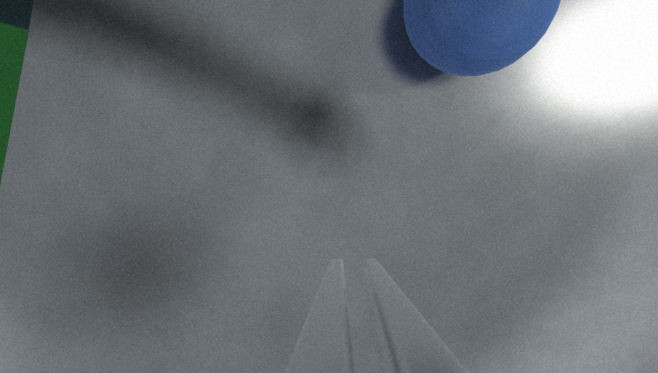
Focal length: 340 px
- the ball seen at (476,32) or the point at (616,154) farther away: The point at (616,154)
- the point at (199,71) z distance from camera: 19.5 centimetres
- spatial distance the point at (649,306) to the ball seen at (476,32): 23.5 centimetres
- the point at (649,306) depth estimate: 23.5 centimetres
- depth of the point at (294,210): 21.4 centimetres
